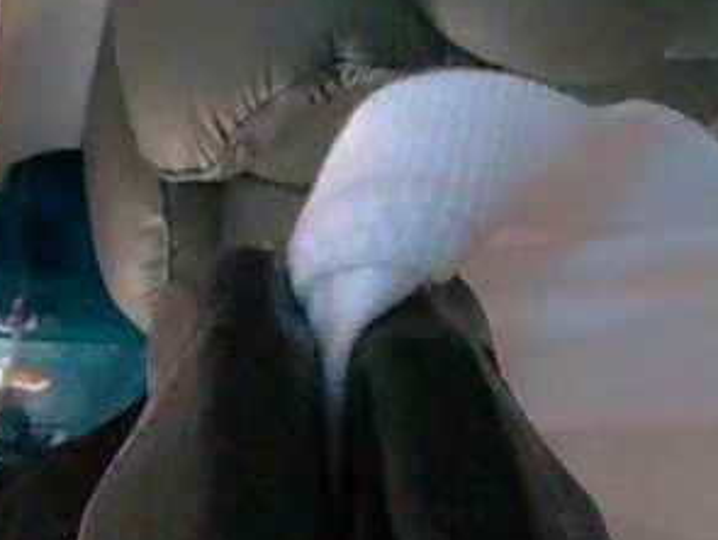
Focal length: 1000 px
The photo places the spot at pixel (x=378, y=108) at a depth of three inches.
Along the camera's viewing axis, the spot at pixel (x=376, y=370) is three inches out.
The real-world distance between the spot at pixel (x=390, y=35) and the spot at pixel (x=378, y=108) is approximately twenty-two inches.
